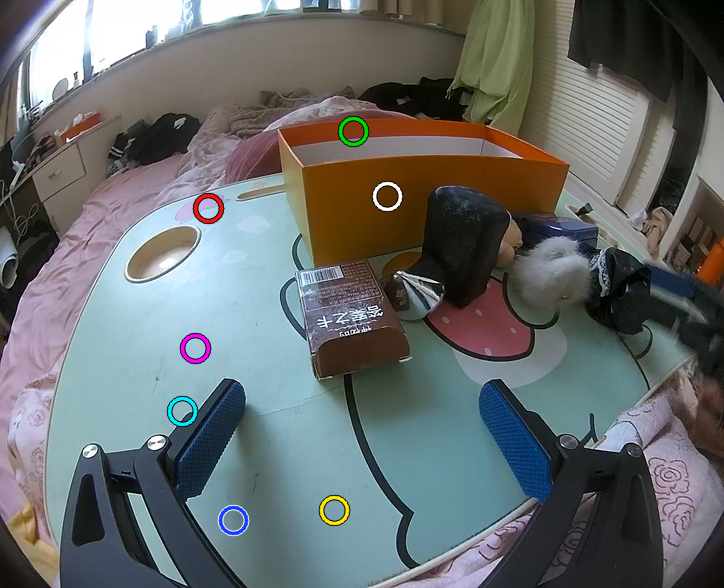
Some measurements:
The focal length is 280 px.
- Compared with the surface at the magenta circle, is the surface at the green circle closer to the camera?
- No
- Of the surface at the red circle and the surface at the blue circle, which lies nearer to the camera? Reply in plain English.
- The surface at the blue circle, by the look of it.
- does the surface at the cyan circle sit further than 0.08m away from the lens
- Yes
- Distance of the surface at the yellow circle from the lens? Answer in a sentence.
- I'd estimate 0.082m.
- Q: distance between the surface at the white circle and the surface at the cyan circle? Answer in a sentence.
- I'd say 0.162m.
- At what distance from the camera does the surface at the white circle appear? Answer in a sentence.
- I'd estimate 0.158m.
